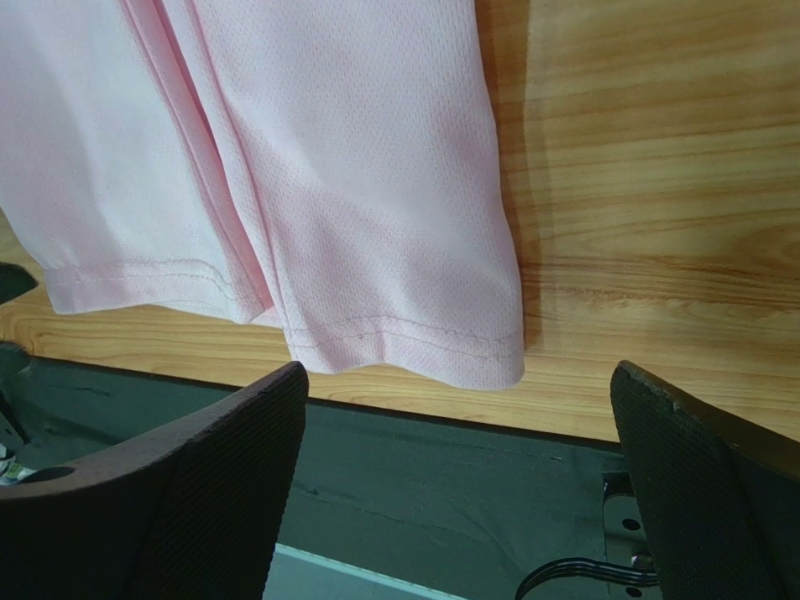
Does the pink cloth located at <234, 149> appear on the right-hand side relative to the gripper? No
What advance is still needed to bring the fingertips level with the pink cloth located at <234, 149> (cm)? Around 6 centimetres forward.
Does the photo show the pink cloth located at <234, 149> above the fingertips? Yes.
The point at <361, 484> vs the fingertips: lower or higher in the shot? The point at <361, 484> is lower in the shot.
